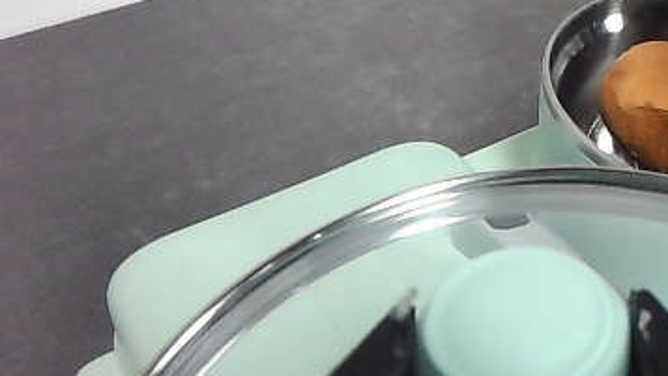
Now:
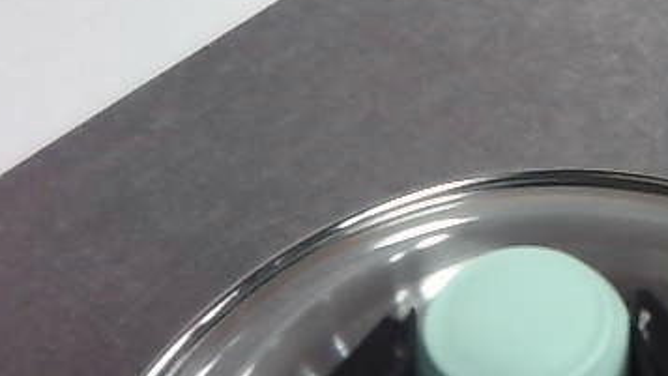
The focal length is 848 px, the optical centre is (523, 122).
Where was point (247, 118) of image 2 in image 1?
out of view
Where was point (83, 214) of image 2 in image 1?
out of view
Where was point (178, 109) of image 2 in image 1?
out of view
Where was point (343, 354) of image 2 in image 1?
moved
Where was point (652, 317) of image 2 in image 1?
on the gripper
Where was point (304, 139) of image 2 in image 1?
out of view
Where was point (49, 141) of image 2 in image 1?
out of view
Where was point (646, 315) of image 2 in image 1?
on the gripper
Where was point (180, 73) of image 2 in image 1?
out of view
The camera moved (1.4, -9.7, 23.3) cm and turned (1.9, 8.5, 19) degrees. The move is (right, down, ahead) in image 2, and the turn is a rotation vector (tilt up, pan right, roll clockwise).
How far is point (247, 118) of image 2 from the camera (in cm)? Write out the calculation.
Same point in image 1: out of view, so can't triangulate
Estimated depth ≈ 49.2 cm
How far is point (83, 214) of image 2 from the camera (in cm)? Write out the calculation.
Same point in image 1: out of view, so can't triangulate
Estimated depth ≈ 44.3 cm
